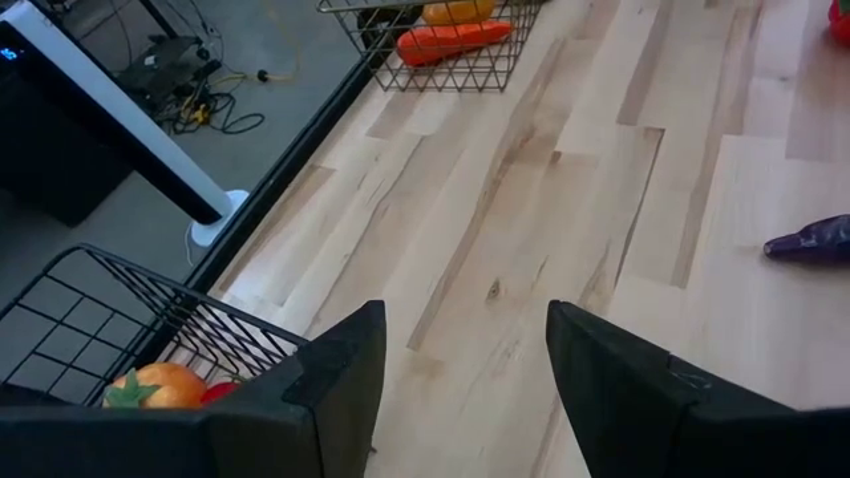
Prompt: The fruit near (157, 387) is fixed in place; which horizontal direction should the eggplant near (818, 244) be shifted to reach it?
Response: Left.

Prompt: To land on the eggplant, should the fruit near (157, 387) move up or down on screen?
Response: Up.

